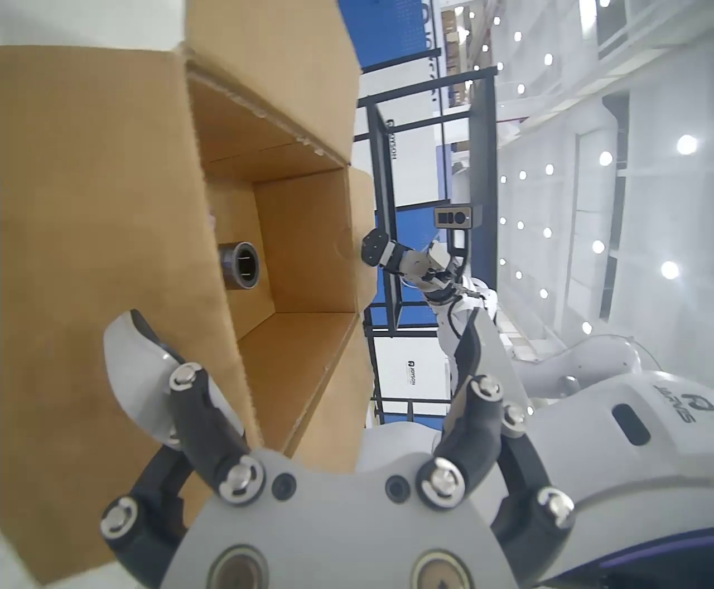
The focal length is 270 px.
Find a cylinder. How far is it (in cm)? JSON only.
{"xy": [236, 275], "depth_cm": 26.6}
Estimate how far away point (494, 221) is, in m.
0.800
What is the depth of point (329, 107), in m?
0.260
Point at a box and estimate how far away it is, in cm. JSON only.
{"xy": [122, 150], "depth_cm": 9.1}
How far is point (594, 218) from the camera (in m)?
4.349
